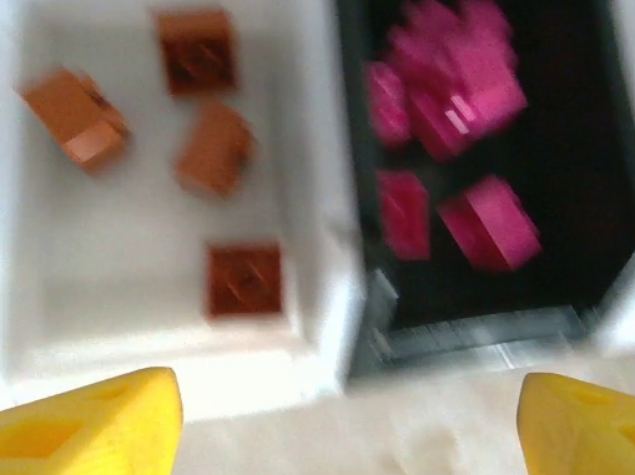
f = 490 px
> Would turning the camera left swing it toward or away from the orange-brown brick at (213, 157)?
toward
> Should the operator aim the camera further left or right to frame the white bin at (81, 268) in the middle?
left
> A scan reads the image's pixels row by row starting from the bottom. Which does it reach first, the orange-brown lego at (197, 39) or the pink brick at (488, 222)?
the pink brick
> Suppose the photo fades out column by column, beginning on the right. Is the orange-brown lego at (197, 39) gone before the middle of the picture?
no
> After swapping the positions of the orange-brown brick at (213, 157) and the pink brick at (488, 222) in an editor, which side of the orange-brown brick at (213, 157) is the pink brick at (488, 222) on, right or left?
left
